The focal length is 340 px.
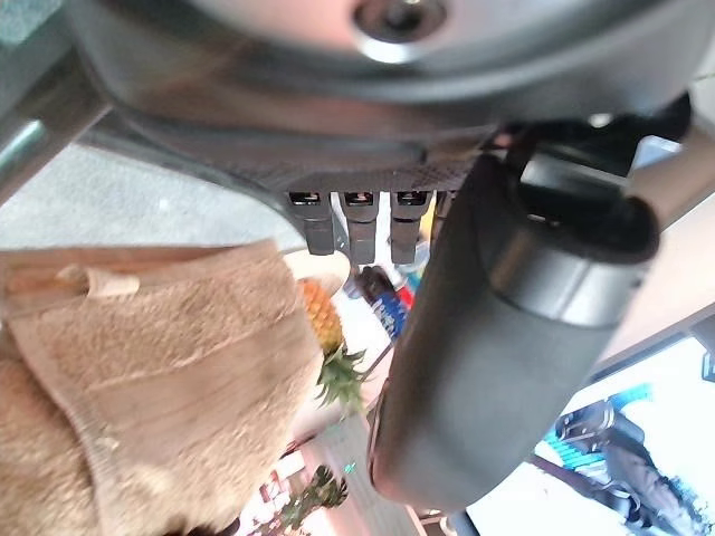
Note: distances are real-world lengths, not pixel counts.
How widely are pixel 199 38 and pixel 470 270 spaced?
0.05 metres

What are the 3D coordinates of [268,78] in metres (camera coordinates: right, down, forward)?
(-0.015, -0.029, 0.049)

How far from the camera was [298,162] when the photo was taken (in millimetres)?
65

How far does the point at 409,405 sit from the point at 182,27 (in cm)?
7.6

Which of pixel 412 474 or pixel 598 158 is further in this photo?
pixel 412 474

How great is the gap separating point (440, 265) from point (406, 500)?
69 millimetres

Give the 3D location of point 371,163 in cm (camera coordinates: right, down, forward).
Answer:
(-0.1, -2.3, 6.6)

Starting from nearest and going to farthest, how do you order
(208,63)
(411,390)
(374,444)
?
(208,63) → (411,390) → (374,444)

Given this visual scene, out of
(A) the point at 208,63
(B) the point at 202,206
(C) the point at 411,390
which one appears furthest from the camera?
(B) the point at 202,206

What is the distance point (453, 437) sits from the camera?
0.07 metres

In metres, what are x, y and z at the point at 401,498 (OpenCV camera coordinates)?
(0.007, 0.059, 0.093)

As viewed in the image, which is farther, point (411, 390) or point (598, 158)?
point (411, 390)

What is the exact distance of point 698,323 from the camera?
43.39 inches

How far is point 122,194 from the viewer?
317mm

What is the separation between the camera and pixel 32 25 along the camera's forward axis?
18.7 cm

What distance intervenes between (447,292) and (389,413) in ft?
0.13

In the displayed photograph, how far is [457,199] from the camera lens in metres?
0.06

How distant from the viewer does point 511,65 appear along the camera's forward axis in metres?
0.04

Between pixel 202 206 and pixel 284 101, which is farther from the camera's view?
pixel 202 206

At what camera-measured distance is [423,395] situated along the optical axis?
70 millimetres

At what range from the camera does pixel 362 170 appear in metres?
0.07

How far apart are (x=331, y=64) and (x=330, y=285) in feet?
1.58

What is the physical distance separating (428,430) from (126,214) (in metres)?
0.38
